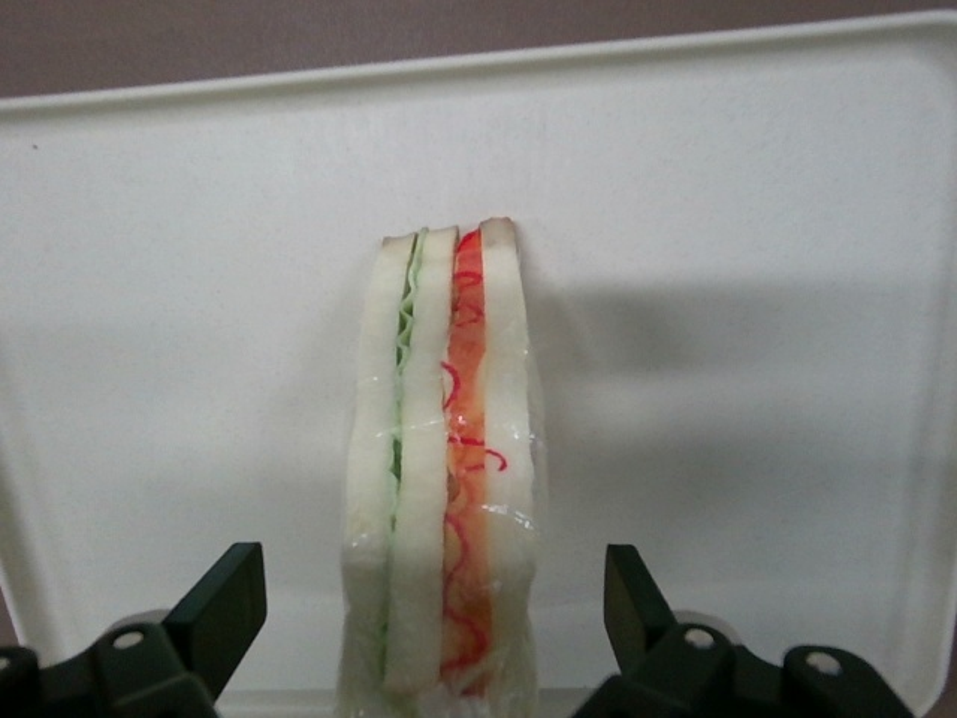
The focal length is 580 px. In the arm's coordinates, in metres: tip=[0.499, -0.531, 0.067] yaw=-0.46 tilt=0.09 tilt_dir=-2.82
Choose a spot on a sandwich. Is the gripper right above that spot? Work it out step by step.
Sandwich: pixel (441, 479)
Going straight down, the gripper lands at: (439, 552)
Error right in the image ≈ 0.005 m
Error up in the image ≈ 0.034 m
Image right, in the arm's axes = (cos(yaw), sin(yaw)) = (cos(-0.46), sin(-0.46)) = (0.896, -0.444)
Image up, in the arm's axes = (-sin(yaw), cos(yaw)) = (0.444, 0.896)
Move = error right × image right + error up × image up = 0.005 × (0.896, -0.444) + 0.034 × (0.444, 0.896) = (0.020, 0.028) m
New position = tip + move = (0.499, -0.531) + (0.020, 0.028) = (0.519, -0.503) m
Distance to move = √(0.020² + 0.028²) = 0.034 m
Lined up (within 0.02 m)? 0.034 ≥ 0.02, so no
